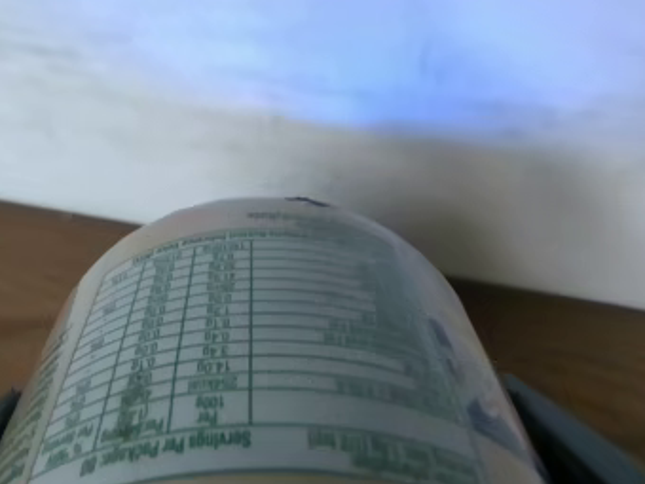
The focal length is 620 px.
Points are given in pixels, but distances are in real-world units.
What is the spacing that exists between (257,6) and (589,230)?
20.6 centimetres

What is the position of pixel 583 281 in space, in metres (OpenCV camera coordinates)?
(0.149, 0.022, 0.377)

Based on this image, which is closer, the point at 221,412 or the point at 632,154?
the point at 221,412

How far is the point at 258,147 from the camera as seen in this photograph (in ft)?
1.04

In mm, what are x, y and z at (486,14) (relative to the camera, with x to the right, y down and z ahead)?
(60, -85, 232)

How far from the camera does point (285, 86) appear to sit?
0.914 ft

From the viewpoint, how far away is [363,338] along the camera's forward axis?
0.07m

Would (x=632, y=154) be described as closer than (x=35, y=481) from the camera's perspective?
No

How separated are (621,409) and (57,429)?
35.2cm

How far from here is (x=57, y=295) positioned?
0.37 m

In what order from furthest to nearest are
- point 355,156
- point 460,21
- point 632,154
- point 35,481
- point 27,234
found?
point 27,234 > point 355,156 > point 632,154 > point 460,21 > point 35,481

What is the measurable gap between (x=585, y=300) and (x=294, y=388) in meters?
0.36

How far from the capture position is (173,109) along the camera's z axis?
0.30m

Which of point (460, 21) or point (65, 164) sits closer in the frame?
point (460, 21)

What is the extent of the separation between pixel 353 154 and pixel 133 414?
25.9 cm

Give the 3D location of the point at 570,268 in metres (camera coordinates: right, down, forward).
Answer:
(0.138, 0.014, 0.366)

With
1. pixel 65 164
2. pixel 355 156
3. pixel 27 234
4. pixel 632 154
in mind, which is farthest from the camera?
pixel 27 234

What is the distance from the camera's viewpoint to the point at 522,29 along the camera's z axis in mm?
235

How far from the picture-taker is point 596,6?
8.79 inches

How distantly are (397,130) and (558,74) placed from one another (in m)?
0.07

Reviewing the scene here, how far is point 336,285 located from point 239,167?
26.5 centimetres

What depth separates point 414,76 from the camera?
0.26 meters

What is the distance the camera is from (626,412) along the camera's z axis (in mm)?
354
